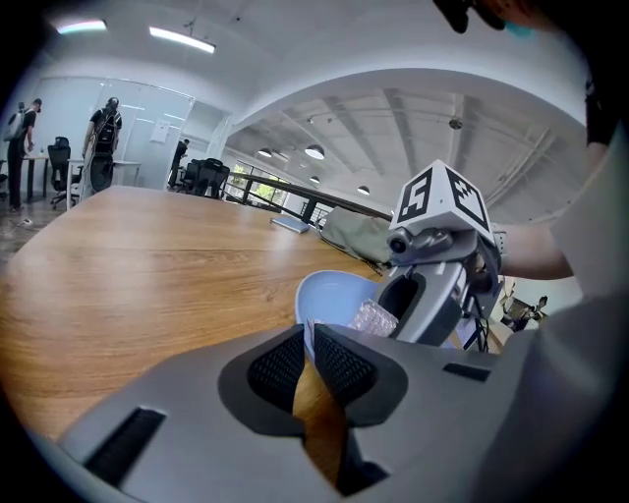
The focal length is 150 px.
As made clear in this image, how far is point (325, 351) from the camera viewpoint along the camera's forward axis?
0.301 ft

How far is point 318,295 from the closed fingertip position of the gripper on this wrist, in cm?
10.5

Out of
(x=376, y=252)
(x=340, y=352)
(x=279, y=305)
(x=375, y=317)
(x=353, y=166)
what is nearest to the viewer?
(x=340, y=352)

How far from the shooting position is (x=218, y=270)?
0.18 meters

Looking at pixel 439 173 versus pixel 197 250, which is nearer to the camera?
pixel 439 173

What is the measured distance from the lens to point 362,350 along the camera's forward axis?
69mm

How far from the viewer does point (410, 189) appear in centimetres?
14.7

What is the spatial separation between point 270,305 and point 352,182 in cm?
593.8

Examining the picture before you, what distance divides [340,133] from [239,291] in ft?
15.85

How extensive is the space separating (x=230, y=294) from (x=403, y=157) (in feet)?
16.65

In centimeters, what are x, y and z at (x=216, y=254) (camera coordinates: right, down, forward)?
(-15.7, 0.5, 21.8)

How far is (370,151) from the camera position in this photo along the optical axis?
384.9 centimetres

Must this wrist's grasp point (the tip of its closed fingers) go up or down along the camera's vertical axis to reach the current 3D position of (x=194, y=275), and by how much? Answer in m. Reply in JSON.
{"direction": "up", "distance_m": 0.024}

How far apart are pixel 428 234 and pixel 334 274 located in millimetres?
166

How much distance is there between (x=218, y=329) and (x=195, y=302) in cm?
4.2

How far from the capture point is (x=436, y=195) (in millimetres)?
101

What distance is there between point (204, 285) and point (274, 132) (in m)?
5.90

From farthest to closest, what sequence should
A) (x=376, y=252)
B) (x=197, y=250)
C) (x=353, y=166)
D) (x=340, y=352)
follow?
(x=353, y=166) → (x=376, y=252) → (x=197, y=250) → (x=340, y=352)

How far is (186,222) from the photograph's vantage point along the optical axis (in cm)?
27.5

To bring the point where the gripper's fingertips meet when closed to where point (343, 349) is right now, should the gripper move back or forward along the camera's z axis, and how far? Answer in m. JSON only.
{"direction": "back", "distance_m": 0.035}

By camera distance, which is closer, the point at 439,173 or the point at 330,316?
the point at 439,173

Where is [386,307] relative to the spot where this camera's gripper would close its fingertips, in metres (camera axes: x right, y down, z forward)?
(0.070, 0.005, 0.031)

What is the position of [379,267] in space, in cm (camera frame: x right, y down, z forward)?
(26.9, 6.4, 55.7)

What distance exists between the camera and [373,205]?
508.3 centimetres

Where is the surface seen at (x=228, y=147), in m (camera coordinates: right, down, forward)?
(-2.803, -3.486, 3.948)

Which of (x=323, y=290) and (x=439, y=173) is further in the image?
(x=323, y=290)

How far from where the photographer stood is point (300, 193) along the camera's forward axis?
114.0 centimetres
